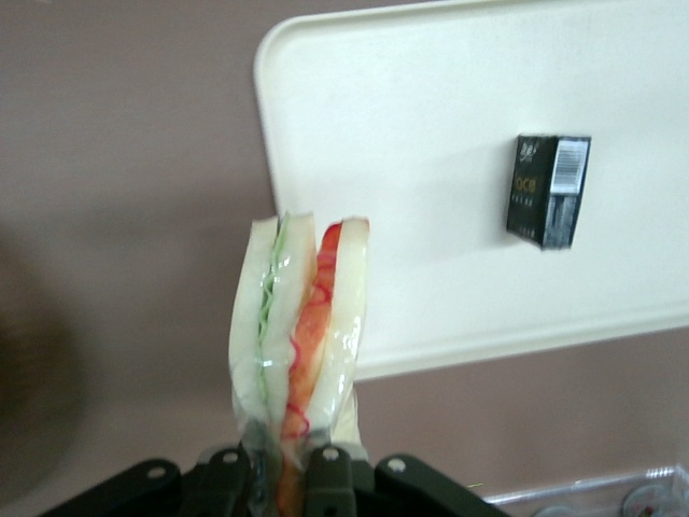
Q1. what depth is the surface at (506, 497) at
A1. From the viewpoint of this photo, the surface at (506, 497) is 415 millimeters away.

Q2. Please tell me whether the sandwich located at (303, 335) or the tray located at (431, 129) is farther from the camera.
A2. In terms of distance to the camera, between the sandwich located at (303, 335) and the tray located at (431, 129) the larger belongs to the tray.

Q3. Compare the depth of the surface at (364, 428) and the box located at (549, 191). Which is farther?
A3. Of the surface at (364, 428) and the box located at (549, 191), the camera is farther from the surface at (364, 428).

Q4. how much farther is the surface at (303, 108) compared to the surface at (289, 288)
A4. In this image, the surface at (303, 108) is behind the surface at (289, 288) by roughly 138 millimeters.

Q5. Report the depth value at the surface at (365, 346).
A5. From the viewpoint of this photo, the surface at (365, 346) is 350 millimeters away.

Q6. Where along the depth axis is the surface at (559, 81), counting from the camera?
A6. The surface at (559, 81) is at a depth of 302 millimeters.

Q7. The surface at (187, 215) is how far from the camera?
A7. The camera is separated from the surface at (187, 215) by 308 millimeters.

